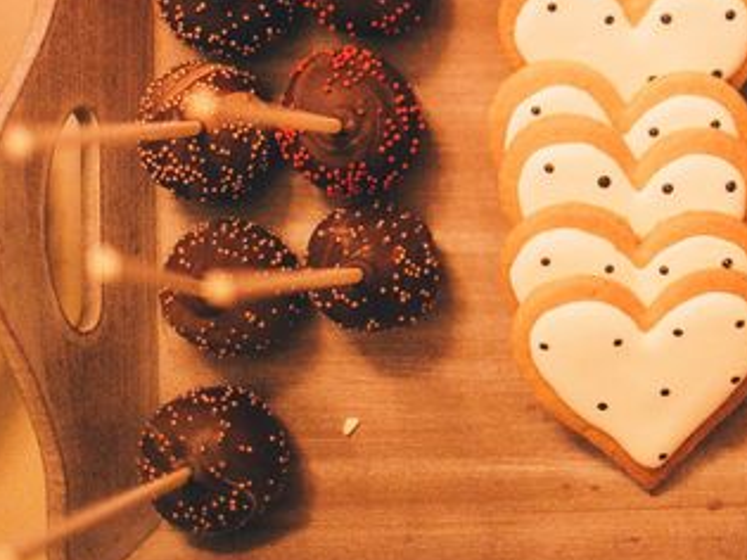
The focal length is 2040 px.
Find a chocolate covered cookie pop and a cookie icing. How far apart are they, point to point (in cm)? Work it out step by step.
Chocolate covered cookie pop: at (380, 264), depth ≈ 55.0 cm
Cookie icing: at (648, 366), depth ≈ 54.5 cm
Offset in the image plane ≈ 7.7 cm
Depth offset = 55.0 - 54.5 = 0.5 cm
Distance = √(offset in the image plane² + depth offset²) = √(7.7² + 0.5²) = 7.7 cm
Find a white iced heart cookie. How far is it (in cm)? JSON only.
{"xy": [636, 22], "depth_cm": 56.0}
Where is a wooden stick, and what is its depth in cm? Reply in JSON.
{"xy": [86, 520], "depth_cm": 50.4}
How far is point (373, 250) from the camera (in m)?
0.551
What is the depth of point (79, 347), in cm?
54.8
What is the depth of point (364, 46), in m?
0.577
